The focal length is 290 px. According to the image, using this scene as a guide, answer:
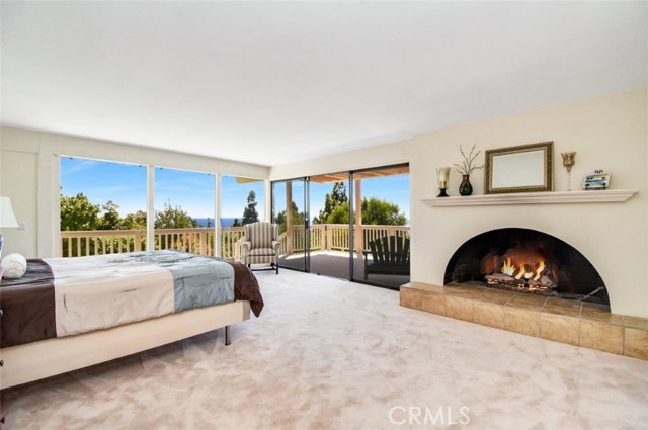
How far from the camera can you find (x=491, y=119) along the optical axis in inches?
131

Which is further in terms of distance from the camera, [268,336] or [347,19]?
[268,336]

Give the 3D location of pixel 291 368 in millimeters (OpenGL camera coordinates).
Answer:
(-244, -1140, -2119)

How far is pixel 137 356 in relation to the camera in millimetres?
2354

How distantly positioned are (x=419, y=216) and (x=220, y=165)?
4.04 m

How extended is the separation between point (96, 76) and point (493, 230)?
4.19 metres

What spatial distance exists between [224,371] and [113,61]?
2.41 m

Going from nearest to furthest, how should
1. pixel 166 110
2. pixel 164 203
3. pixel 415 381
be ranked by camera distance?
pixel 415 381, pixel 166 110, pixel 164 203

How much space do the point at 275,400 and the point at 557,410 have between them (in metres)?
1.67

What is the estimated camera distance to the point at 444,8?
1552 mm

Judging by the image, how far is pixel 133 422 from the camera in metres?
1.57

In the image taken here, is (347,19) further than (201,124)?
No

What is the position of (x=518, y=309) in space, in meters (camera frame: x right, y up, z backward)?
(1.92, -0.93, -2.82)

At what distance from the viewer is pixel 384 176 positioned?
5324mm

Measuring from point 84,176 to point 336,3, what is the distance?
18.9ft

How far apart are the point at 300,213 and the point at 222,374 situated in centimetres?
412

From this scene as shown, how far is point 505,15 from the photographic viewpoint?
5.30 ft

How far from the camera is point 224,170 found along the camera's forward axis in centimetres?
587

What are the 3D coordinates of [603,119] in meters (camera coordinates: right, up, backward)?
(2.63, 0.90, -2.69)

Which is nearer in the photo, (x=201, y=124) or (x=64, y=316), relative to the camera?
(x=64, y=316)

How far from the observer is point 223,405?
1.72 metres

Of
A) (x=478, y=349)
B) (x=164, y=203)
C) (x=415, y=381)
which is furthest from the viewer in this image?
(x=164, y=203)

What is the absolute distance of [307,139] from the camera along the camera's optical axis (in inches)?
168
